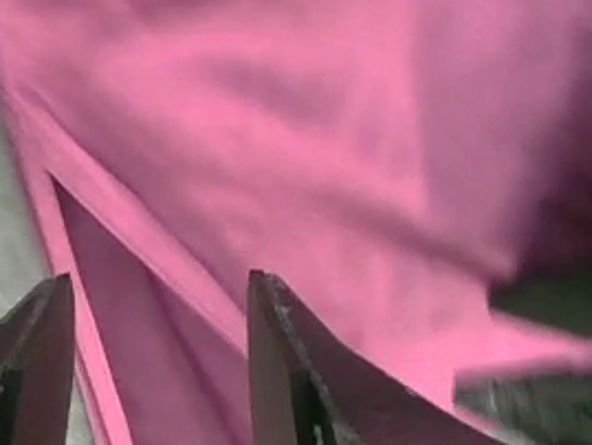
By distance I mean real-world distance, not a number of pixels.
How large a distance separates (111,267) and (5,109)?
6.5 cm

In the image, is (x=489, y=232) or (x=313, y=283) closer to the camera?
(x=313, y=283)

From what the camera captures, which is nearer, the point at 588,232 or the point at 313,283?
the point at 313,283

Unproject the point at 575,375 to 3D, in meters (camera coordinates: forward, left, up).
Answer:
(0.287, -0.086, -0.048)

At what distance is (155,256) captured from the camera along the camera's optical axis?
28.5 cm

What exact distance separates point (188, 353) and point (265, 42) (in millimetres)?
114

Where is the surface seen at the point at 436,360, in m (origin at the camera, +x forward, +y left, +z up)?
(0.358, -0.055, -0.055)

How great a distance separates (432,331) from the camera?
13.85 inches

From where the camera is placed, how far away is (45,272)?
27.6 centimetres

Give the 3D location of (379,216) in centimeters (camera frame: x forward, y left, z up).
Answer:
(32.0, -2.9, 0.2)

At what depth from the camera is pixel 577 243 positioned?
14.30 inches

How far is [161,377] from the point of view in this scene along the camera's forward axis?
0.309m

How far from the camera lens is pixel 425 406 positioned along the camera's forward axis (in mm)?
96

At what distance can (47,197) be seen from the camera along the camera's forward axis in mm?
264

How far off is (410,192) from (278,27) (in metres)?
0.084

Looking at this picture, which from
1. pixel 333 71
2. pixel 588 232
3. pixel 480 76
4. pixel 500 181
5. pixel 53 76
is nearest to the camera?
pixel 53 76

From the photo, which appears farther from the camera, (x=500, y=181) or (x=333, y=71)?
(x=500, y=181)

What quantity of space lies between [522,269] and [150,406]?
0.511ft

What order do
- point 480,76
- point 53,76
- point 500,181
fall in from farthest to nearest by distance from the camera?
point 500,181 → point 480,76 → point 53,76

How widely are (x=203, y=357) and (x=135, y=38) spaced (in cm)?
11.8

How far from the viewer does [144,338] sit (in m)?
0.300

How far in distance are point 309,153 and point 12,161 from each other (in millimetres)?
100

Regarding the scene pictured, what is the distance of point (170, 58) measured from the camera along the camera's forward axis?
26.2 centimetres
